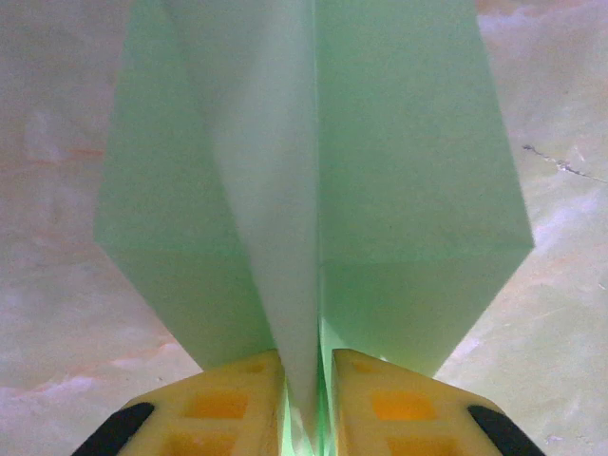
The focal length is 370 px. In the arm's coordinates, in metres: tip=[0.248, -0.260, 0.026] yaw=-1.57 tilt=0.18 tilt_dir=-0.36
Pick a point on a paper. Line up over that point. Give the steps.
Paper: at (235, 251)
Where the gripper would land: (308, 344)
Error right in the picture ≈ -0.015 m
Error up in the picture ≈ 0.031 m
Picture right, in the arm's axes = (cos(yaw), sin(yaw)) = (cos(-1.57), sin(-1.57)) = (0.001, -1.000)
Picture up, in the arm's axes = (-sin(yaw), cos(yaw)) = (1.000, 0.001)
Move = error right * picture right + error up * picture up = -0.015 * (0.001, -1.000) + 0.031 * (1.000, 0.001) = (0.031, 0.015) m
Goal = tip + move = (0.248, -0.260) + (0.031, 0.015) = (0.279, -0.245) m
Distance to move = sqrt(0.031^2 + 0.015^2) = 0.034 m
Lined up already (within 0.02 m)? 0.034 >= 0.02, so no
